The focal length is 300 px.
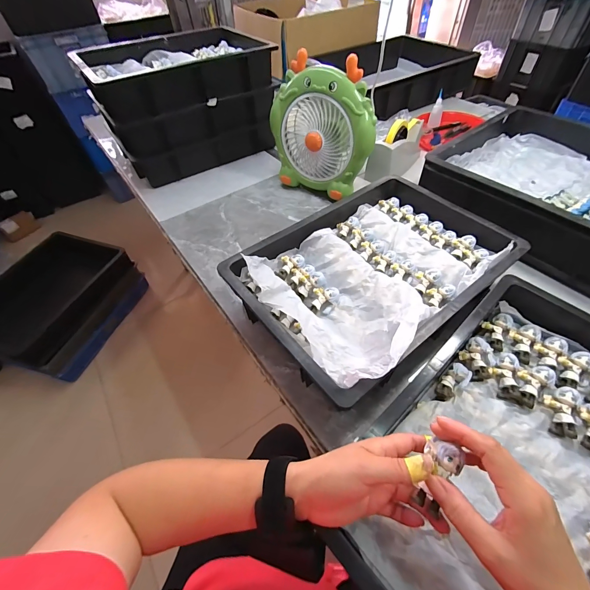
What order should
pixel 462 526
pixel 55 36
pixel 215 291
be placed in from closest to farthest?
pixel 462 526 < pixel 215 291 < pixel 55 36

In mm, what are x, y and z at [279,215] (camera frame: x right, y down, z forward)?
(-37, -193, 720)

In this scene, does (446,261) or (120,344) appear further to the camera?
(120,344)

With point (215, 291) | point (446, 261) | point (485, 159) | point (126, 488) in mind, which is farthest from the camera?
point (485, 159)

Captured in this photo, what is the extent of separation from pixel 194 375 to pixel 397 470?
1677 millimetres

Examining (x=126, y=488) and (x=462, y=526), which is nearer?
(x=462, y=526)

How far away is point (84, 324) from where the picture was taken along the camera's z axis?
5.014 ft

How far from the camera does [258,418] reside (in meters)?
1.093

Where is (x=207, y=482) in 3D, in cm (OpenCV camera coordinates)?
(-8.2, 17.6, 27.8)

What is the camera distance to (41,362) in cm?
144.7

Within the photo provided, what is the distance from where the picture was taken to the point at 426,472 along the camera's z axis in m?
0.243

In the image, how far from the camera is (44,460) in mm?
1510

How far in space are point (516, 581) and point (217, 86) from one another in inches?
36.73

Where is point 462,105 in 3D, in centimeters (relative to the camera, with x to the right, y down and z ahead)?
(57.6, -65.1, 100.7)

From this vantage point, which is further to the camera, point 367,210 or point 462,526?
point 367,210

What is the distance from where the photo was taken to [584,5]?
1353 millimetres

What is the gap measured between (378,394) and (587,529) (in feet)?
0.799

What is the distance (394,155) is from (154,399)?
1.686 m

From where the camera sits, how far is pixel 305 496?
0.252 metres

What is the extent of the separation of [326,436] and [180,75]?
0.784 meters

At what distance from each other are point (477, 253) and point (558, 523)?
42.8 centimetres

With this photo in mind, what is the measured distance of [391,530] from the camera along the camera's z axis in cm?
31.6

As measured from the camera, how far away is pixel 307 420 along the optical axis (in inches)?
16.64
